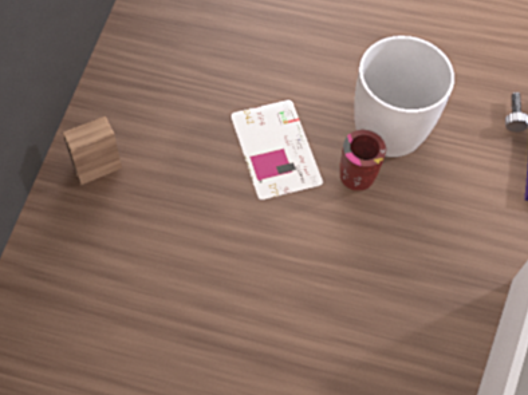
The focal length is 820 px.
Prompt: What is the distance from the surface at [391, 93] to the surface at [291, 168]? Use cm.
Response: 11.2

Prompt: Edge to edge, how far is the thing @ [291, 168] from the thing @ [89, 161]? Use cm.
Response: 10.0

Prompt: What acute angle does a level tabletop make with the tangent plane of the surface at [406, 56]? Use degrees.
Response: 88

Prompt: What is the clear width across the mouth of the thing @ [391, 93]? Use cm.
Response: 6.9

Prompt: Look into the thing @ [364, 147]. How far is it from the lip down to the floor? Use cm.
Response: 4.1

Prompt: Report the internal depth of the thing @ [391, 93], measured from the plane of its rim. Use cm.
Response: 7.4

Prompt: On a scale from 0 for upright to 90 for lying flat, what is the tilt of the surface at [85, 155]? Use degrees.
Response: 0

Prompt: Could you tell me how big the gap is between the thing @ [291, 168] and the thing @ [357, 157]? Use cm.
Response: 1.5

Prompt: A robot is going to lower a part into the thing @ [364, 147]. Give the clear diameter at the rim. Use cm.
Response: 2.3

